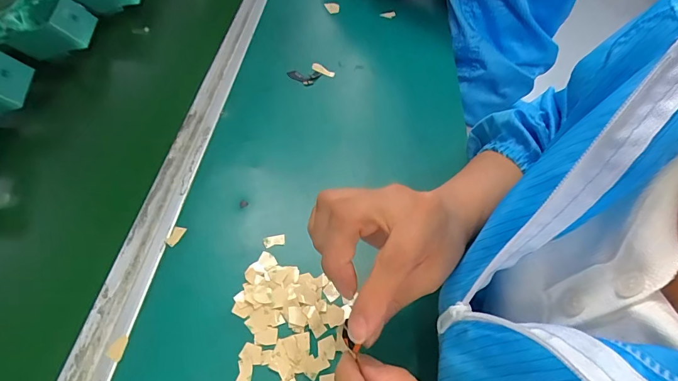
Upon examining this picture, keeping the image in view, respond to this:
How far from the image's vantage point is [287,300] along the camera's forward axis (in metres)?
0.321

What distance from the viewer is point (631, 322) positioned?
161 mm

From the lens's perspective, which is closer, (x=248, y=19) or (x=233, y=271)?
(x=233, y=271)

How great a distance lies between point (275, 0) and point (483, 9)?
0.344m

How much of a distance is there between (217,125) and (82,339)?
24.6cm

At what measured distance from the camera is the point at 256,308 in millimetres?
317

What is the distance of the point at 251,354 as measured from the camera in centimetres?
29.7

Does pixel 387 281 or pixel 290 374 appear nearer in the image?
pixel 387 281

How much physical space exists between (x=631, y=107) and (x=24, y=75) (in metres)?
0.575

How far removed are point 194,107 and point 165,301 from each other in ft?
0.788

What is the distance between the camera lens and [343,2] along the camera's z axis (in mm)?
648

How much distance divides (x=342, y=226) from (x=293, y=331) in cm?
15.6

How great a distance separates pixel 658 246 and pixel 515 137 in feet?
0.632

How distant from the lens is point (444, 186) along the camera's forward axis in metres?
0.315

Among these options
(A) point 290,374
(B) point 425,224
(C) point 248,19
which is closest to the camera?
(B) point 425,224

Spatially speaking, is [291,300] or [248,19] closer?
[291,300]

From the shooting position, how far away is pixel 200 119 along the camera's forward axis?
0.452 metres

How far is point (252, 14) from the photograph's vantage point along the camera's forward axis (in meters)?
0.601

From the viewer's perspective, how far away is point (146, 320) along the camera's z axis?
1.007 ft

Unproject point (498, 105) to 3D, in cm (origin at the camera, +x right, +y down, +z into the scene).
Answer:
(29.1, -15.4, 69.5)

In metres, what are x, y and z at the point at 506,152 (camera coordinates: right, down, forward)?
(0.149, -0.034, 0.339)

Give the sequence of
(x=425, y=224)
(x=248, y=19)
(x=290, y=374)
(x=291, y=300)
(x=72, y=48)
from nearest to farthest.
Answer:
(x=425, y=224), (x=290, y=374), (x=291, y=300), (x=72, y=48), (x=248, y=19)

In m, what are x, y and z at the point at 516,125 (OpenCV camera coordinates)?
(0.158, -0.058, 0.339)
